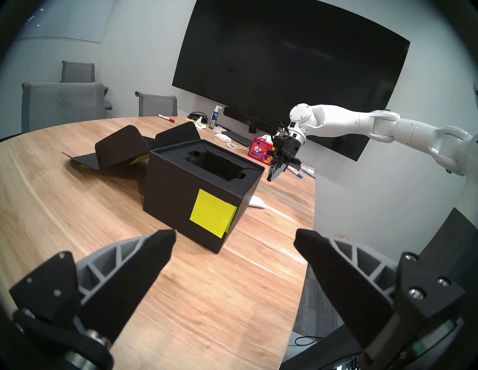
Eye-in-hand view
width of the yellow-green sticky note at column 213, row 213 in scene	8.0 centimetres
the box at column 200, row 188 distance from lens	33.9 centimetres
